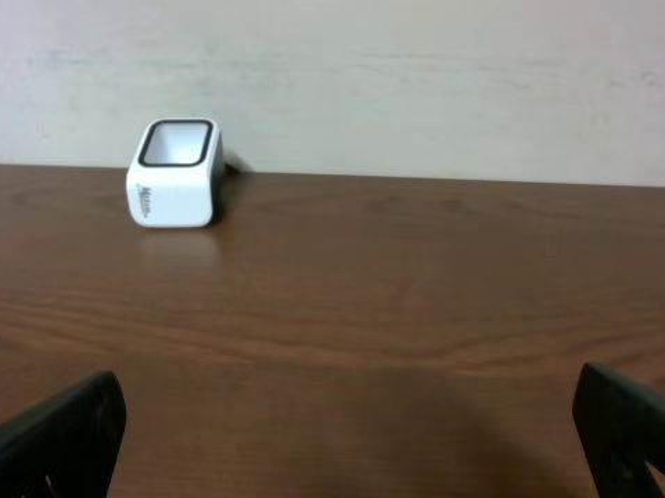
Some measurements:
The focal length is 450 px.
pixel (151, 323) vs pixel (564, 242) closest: pixel (151, 323)
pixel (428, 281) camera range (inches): 15.8
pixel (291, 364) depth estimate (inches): 12.5
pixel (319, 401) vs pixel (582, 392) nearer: pixel (582, 392)
